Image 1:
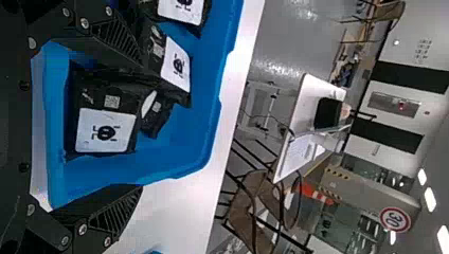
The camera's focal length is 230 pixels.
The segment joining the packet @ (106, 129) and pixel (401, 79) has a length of 1015 cm.
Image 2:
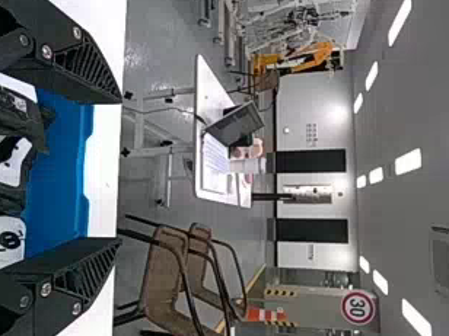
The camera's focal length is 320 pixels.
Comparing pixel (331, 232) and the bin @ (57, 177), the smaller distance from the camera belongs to the bin @ (57, 177).
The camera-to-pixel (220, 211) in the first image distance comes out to 253 cm.
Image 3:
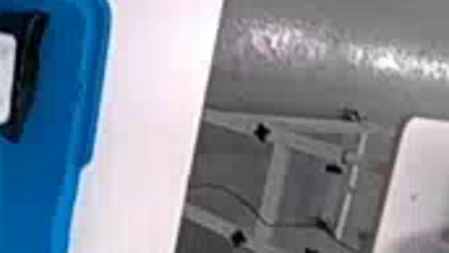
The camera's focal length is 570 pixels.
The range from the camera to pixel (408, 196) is 118 cm.
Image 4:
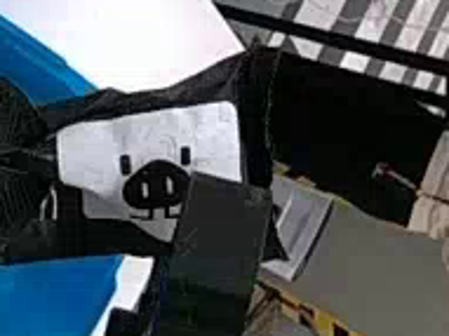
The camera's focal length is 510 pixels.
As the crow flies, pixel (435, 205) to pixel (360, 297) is 94 cm.
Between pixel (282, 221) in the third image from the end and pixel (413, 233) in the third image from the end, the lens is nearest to pixel (413, 233) in the third image from the end.
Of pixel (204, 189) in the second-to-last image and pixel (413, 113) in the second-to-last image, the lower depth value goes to pixel (204, 189) in the second-to-last image.
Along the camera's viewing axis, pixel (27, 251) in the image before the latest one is 39 cm out.
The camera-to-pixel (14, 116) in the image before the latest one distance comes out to 37 cm.
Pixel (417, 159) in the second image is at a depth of 463 cm.
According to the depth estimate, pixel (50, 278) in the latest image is 53 cm from the camera.
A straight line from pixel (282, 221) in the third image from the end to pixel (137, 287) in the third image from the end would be 795 cm long.
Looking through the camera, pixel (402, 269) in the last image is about 228 cm away.
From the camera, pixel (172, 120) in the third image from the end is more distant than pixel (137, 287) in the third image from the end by 71 cm.
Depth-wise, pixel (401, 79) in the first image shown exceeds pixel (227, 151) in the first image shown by 739 cm.
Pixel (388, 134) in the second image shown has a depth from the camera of 607 cm.
